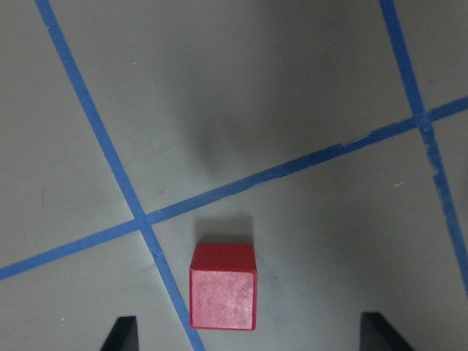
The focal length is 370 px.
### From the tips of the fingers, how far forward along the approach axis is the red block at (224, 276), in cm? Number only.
10.3

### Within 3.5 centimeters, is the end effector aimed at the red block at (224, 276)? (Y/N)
Y

